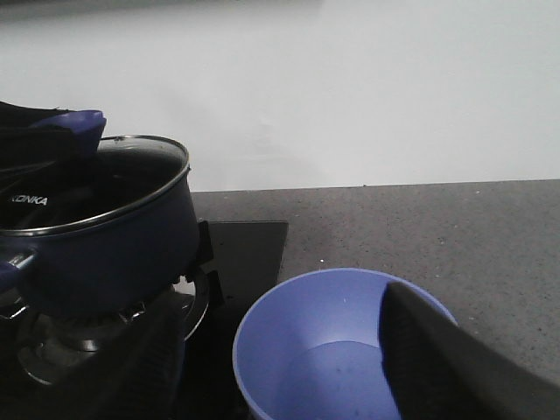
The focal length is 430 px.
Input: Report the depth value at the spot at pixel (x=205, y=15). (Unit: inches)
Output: 21.4 inches
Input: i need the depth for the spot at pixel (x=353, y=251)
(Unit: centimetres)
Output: 49.3 centimetres
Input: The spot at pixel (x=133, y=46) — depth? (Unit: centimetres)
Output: 57.2 centimetres
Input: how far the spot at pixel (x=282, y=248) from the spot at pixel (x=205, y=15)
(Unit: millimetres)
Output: 307 millimetres
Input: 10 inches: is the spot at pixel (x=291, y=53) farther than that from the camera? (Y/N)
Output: Y
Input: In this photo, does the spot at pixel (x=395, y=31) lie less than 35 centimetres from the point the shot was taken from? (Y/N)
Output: N
